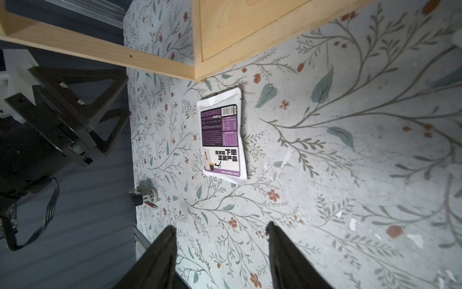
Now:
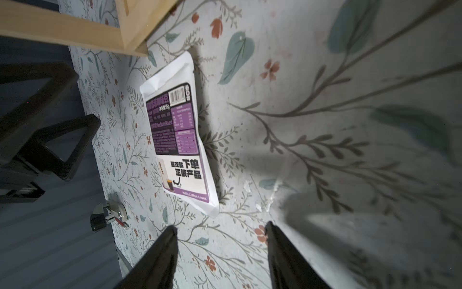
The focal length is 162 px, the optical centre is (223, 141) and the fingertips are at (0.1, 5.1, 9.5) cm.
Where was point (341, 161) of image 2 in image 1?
[315, 151]
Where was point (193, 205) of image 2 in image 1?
[227, 180]
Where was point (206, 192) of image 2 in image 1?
[239, 170]
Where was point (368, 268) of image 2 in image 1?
[325, 203]
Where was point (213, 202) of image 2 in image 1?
[243, 176]
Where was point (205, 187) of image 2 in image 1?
[239, 166]
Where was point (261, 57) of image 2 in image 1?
[280, 97]
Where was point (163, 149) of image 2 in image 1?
[210, 142]
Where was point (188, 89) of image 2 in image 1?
[236, 108]
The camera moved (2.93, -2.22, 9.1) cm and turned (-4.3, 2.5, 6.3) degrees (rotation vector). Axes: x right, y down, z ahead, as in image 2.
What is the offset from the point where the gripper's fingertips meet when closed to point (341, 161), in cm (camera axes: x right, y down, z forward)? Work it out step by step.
Same point in image 1: (315, 151)
Lens distortion: small
Corrected for the turn = (315, 151) rotated by (4.3, -2.5, -6.3) degrees = (306, 129)
Shift in x = 306 - 341 = -35 px
Pixels from centre = 306 - 223 = 83 px
Depth = (focal length * move right - pixels from centre * move ahead) / shift = (162 * 2.93 - 83 * 9.1) / (-35) = (474.66 - 755.3) / (-35) = -280.64 / (-35) = 8.0 cm
Right of the camera = (x - centre x) * depth / focal length = (341 - 223) * 8.0 / 162 = 5.8 cm
Down from the camera = (y - centre y) * depth / focal length = (161 - 141) * 8.0 / 162 = 1.0 cm
From the fingertips = (right, down, depth) - fingertips = (5.8, 1.0, 8.0) - (0.1, 5.1, 9.5) = (5.7, -4.1, -1.5) cm
Would the fingertips close on that exact spot? no
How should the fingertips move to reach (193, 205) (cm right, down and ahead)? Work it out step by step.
Same point in image 1: (227, 180)
Lens distortion: small
Corrected for the turn = (227, 180) rotated by (4.3, -2.5, -6.3) degrees = (223, 167)
Shift in y = 167 - 205 = -38 px
Pixels from centre = 167 - 141 = 26 px
Depth = (focal length * move down - pixels from centre * move ahead) / shift = (162 * (-2.22) - 26 * 9.1) / (-38) = (-359.64 - 236.6) / (-38) = -596.24 / (-38) = 15.7 cm
Right of the camera ~ -3.0 cm
Down from the camera ~ 5.8 cm
From the fingertips = (right, down, depth) - fingertips = (-3.0, 5.8, 15.7) - (0.1, 5.1, 9.5) = (-3.1, 0.7, 6.2) cm
Would the fingertips close on that exact spot? no
